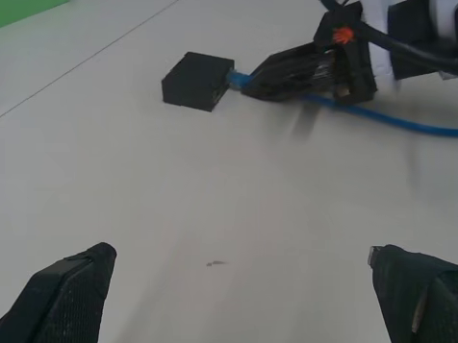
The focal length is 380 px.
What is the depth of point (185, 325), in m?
0.18
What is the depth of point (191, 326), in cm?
17.9
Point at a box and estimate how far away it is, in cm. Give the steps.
Pixel: (197, 81)
Opposite edges: (166, 75), (229, 87)
Size in the image = sqrt((229 - 166)**2 + (87 - 75)**2) = 64 px
Actual size ~ 5.3 cm
Depth = focal length * actual size / size in the image = 380 * 5.3 / 64 = 31.5 cm
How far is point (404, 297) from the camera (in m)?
0.08
